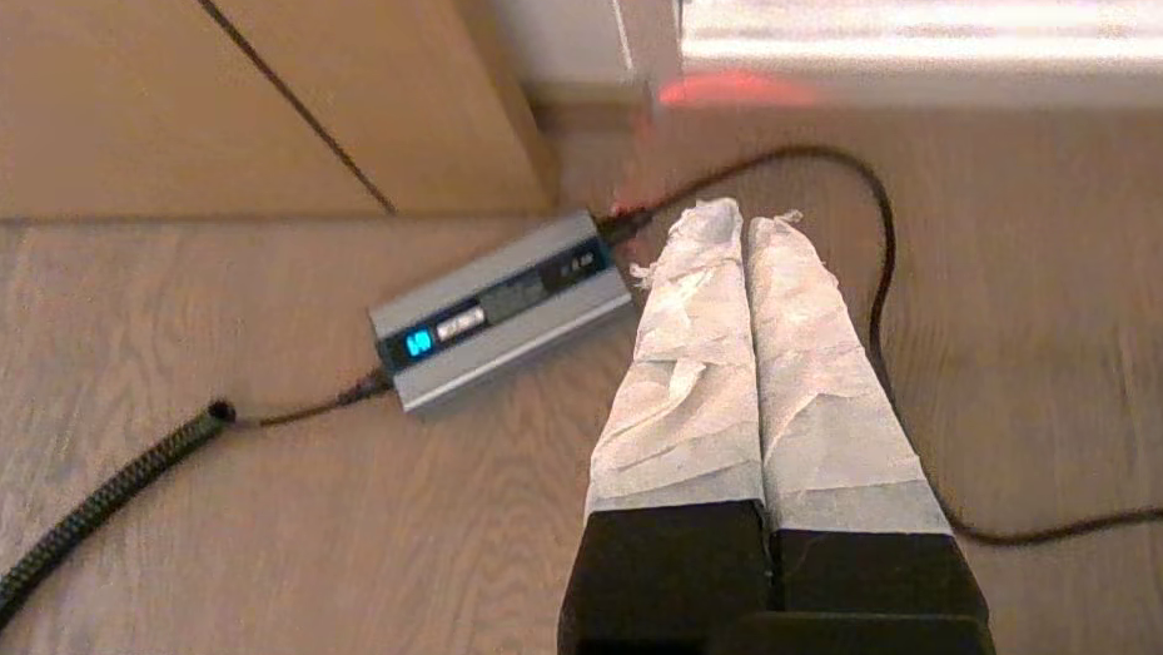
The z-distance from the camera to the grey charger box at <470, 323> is 29.0 inches.
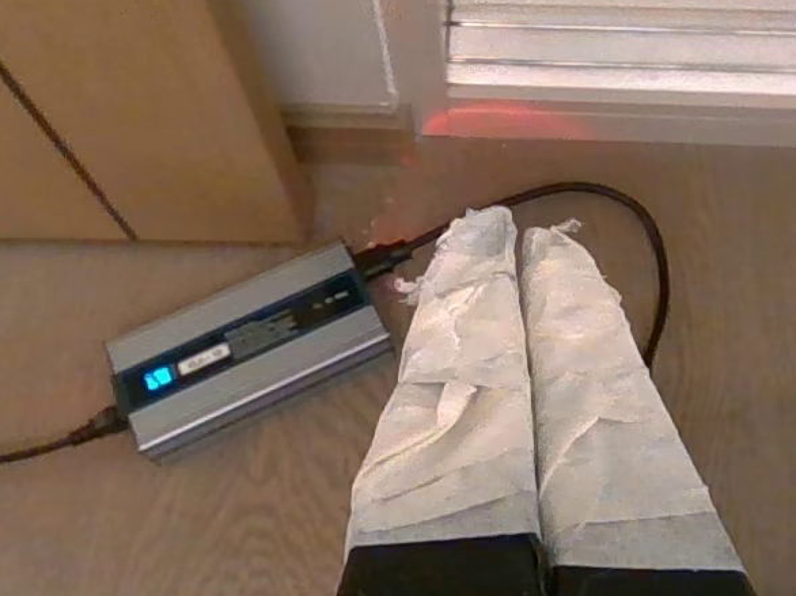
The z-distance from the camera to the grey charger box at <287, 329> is 29.7 inches.
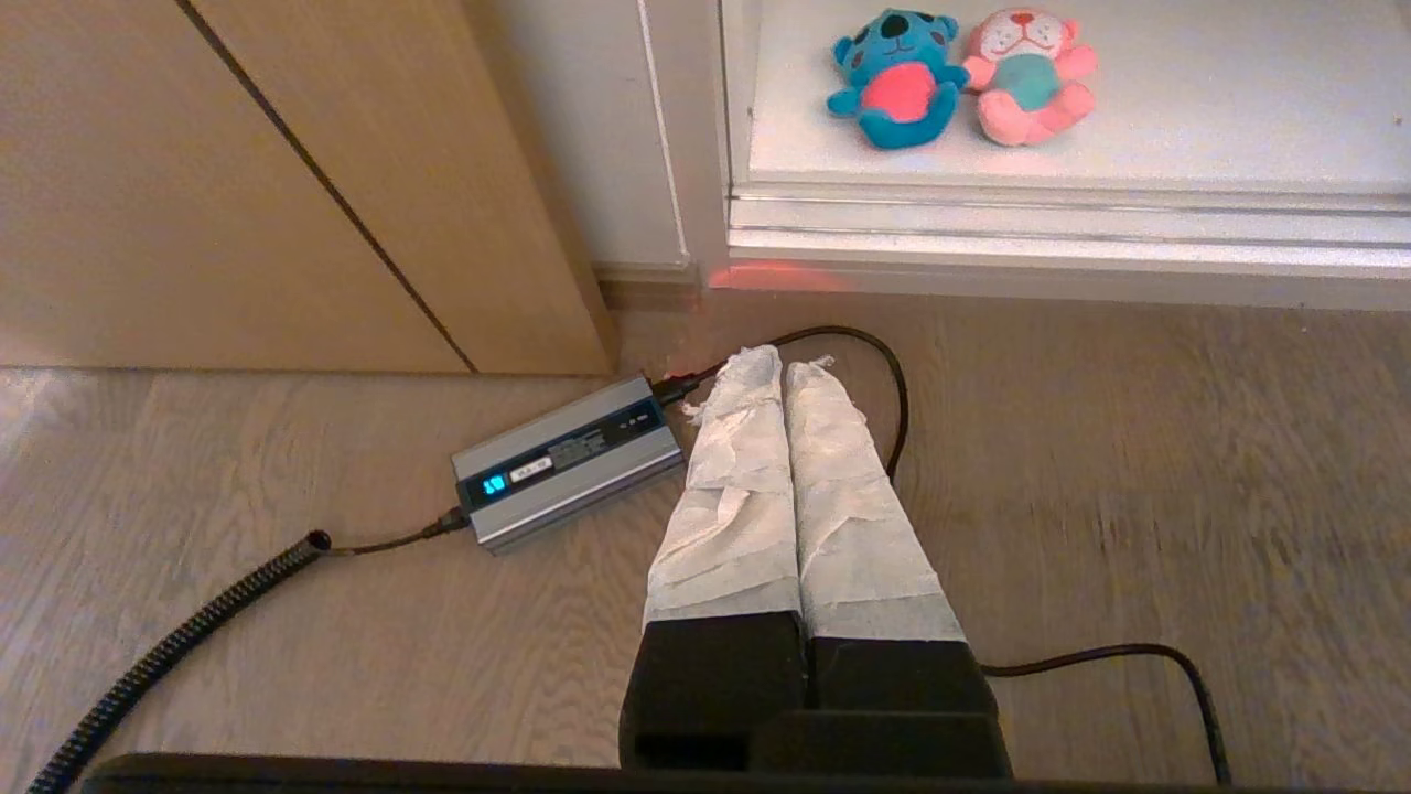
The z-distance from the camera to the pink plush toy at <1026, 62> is 31.4 inches.
